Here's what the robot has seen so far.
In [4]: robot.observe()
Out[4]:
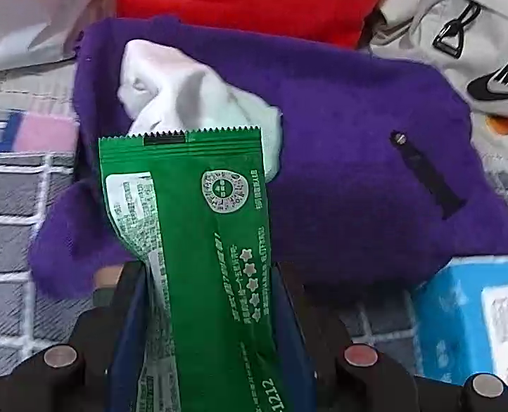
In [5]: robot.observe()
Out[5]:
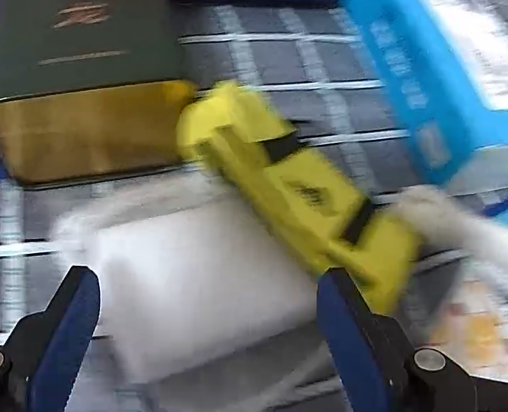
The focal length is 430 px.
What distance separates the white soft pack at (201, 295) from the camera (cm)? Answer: 13.6 cm
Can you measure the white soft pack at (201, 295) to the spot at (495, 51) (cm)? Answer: 21.0 cm
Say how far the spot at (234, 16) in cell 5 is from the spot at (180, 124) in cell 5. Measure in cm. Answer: 12.5 cm
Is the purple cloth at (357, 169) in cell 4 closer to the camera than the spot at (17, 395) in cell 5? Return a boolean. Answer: false
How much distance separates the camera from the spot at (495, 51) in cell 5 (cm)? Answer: 21.2 cm
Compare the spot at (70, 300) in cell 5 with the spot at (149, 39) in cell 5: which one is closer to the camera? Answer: the spot at (70, 300) in cell 5
